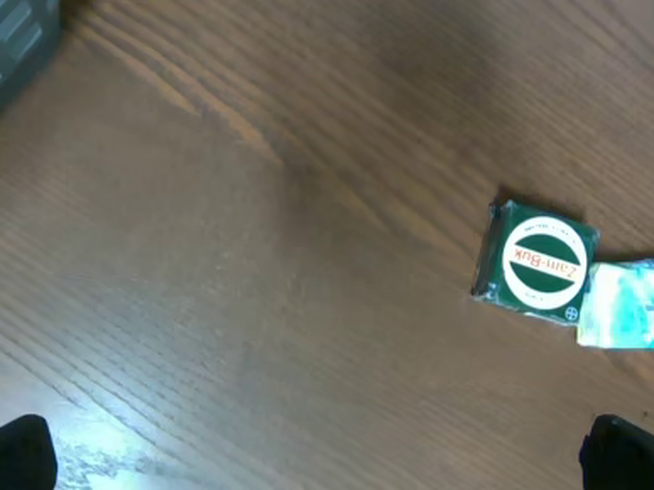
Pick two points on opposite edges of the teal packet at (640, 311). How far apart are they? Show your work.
Actual size ≈ 5.3 cm
Edge pixels: (639, 262), (642, 349)
Size in pixels = √((642 − 639)² + (349 − 262)²) = 87 px
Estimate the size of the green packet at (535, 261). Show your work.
Actual size ≈ 6.4 cm
Edge pixels: (481, 247), (586, 276)
Size in pixels = √((586 − 481)² + (276 − 247)²) = 109 px
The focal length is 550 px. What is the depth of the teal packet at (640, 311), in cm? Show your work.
Depth = focal length × actual size / size in pixels = 550 × 5.3 / 87 = 33.5 cm
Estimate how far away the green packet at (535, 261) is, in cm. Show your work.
Depth = focal length × actual size / size in pixels = 550 × 6.4 / 109 = 32.3 cm
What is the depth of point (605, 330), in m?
0.33
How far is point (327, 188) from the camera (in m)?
0.34
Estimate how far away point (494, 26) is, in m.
0.37
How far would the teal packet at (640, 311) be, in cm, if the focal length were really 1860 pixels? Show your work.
Depth = focal length × actual size / size in pixels = 1860 × 5.3 / 87 = 113.3 cm
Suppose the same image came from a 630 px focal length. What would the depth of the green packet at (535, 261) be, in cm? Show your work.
Depth = focal length × actual size / size in pixels = 630 × 6.4 / 109 = 37.0 cm
